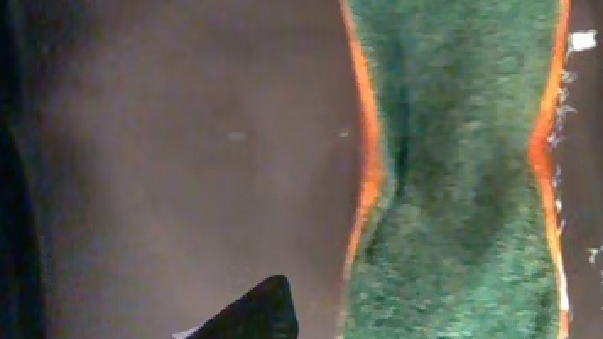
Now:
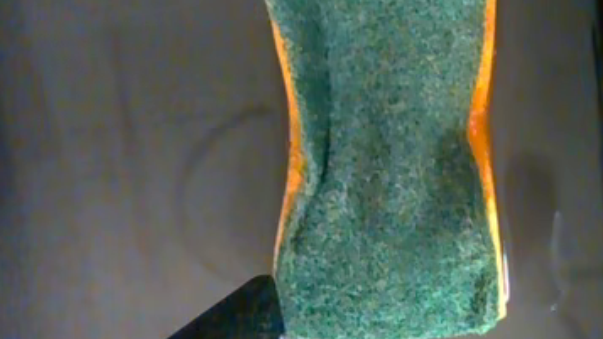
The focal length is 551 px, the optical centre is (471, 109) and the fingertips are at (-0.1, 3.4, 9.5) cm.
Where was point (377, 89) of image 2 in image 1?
[452, 108]
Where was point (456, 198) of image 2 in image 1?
[521, 216]
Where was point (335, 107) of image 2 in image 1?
[411, 124]
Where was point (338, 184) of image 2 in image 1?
[411, 199]
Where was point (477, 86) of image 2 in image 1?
[543, 108]
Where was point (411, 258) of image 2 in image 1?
[478, 275]
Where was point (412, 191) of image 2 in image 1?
[481, 208]
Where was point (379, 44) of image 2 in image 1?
[455, 64]
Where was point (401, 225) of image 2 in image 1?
[469, 241]
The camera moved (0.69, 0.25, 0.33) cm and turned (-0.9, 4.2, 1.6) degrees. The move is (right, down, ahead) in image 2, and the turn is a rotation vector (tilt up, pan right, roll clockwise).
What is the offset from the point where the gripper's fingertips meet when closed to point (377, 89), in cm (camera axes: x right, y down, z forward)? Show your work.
Same point in image 1: (452, 108)
Lens distortion: small
With the camera's turn undone = (452, 108) rotated by (0.9, -4.2, -1.6) degrees = (411, 100)
Shift in x = 411 - 377 = 34 px
Pixels from centre = 411 - 471 = -60 px
Depth = (focal length * move right - pixels from centre * move ahead) / shift = (551 * 0.69 - (-60) * 0.33) / 34 = (380.19 - (-19.8)) / 34 = 399.99 / 34 = 11.8 cm
Right of the camera = (x - centre x) * depth / focal length = (377 - 471) * 11.8 / 551 = -2.0 cm
Down from the camera = (y - centre y) * depth / focal length = (89 - 109) * 11.8 / 551 = -0.4 cm
Offset = (right, down, depth) - fingertips = (-2.0, -0.4, 11.8) - (-0.1, 3.4, 9.5) = (-1.9, -3.8, 2.3) cm
Between the fingers? no
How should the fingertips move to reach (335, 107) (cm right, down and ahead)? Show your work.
Same point in image 1: (411, 124)
Lens distortion: small
With the camera's turn undone = (411, 124) rotated by (0.9, -4.2, -1.6) degrees = (370, 118)
Shift in x = 370 - 335 = 35 px
Pixels from centre = 370 - 471 = -101 px
Depth = (focal length * move right - pixels from centre * move ahead) / shift = (551 * 0.69 - (-101) * 0.33) / 35 = (380.19 - (-33.33)) / 35 = 413.52 / 35 = 11.8 cm
Right of the camera = (x - centre x) * depth / focal length = (335 - 471) * 11.8 / 551 = -2.9 cm
Down from the camera = (y - centre y) * depth / focal length = (107 - 109) * 11.8 / 551 = 0.0 cm
Offset = (right, down, depth) - fingertips = (-2.9, 0.0, 11.8) - (-0.1, 3.4, 9.5) = (-2.8, -3.4, 2.3) cm
Between the fingers? no
